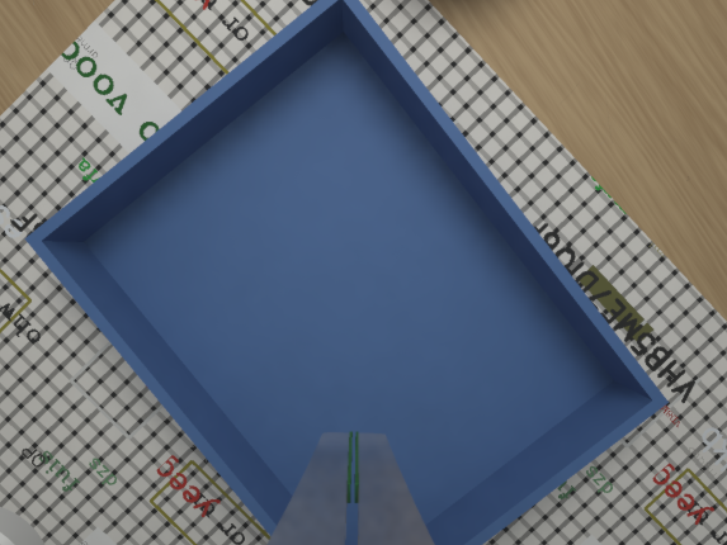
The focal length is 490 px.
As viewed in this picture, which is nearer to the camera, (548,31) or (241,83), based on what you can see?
(241,83)

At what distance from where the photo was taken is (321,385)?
0.30 meters

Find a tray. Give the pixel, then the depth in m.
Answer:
(347, 289), 0.295 m

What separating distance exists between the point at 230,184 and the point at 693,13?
296 millimetres

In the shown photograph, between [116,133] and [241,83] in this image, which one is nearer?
[241,83]

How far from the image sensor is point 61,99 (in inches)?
11.43

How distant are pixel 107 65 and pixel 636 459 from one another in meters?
0.40

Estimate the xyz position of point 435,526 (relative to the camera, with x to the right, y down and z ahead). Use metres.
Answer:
(0.044, 0.153, 0.294)

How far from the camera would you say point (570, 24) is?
0.29 metres

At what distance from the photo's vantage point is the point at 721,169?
0.30 metres

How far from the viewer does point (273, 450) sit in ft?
0.98

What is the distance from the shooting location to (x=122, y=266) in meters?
0.29

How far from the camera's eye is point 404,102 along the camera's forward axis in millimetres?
279

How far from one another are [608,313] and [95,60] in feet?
1.13

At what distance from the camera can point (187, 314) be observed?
0.29 meters

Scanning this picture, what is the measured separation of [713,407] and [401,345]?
0.651 ft

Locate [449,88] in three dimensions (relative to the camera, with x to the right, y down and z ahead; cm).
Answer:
(5.2, -11.1, 29.3)
